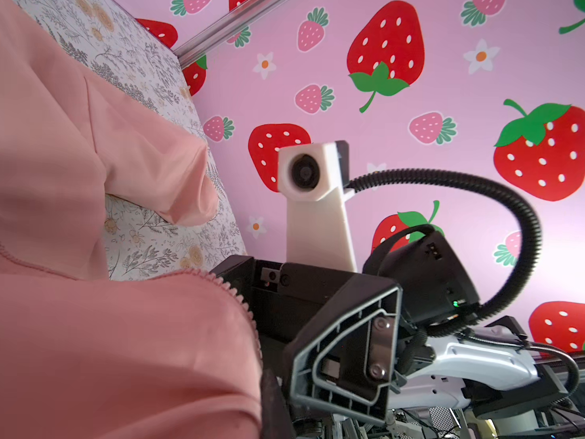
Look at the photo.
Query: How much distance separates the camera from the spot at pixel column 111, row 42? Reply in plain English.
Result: The estimated depth of the spot at pixel column 111, row 42 from the camera is 424 millimeters.
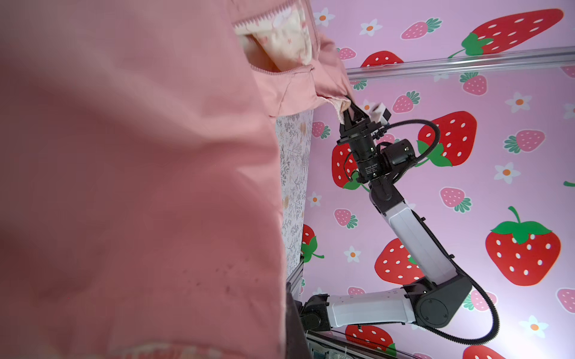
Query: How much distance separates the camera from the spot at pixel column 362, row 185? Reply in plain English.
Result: The estimated depth of the spot at pixel column 362, row 185 from the camera is 787 millimeters.
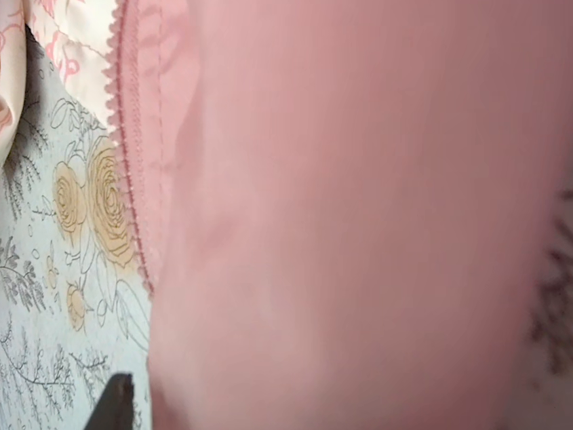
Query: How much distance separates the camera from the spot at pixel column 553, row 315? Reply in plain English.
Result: The estimated depth of the spot at pixel column 553, row 315 from the camera is 62 millimeters.
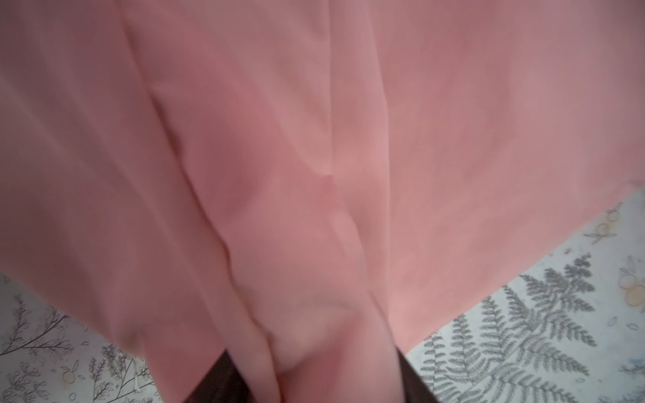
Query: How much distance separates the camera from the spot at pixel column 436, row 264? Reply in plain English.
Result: The estimated depth of the spot at pixel column 436, row 264 from the camera is 131 millimeters.
